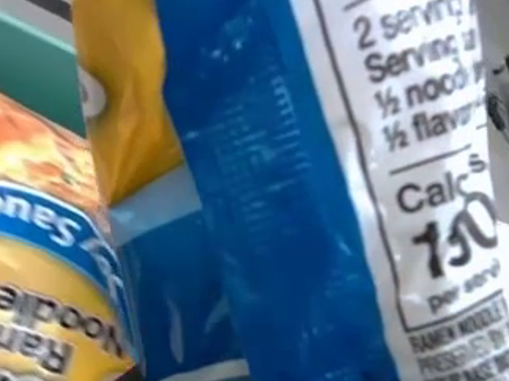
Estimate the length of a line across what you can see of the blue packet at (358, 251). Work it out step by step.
Physical size: about 2.8 cm
Opposite edges: (223, 270), (496, 233)
Size in the image = sqrt((496 - 223)^2 + (270 - 233)^2) = 275 px
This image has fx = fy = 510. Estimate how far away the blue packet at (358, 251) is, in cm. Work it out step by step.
Depth = focal length * physical size / size in the image = 510 * 2.8 / 275 = 5.2 cm
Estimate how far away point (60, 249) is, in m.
0.142
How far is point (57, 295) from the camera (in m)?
0.138
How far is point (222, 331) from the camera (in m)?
0.060
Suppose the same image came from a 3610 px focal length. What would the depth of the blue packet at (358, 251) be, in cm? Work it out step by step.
Depth = focal length * physical size / size in the image = 3610 * 2.8 / 275 = 36.8 cm
